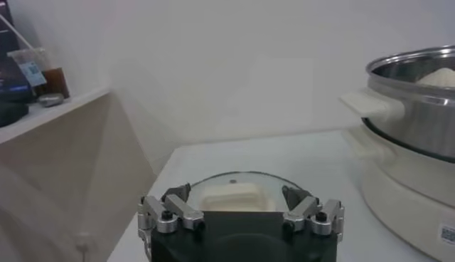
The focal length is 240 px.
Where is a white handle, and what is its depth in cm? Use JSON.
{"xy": [370, 105], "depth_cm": 27.3}
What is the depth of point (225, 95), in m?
0.645
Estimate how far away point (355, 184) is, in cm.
42.6
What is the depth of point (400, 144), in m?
0.267
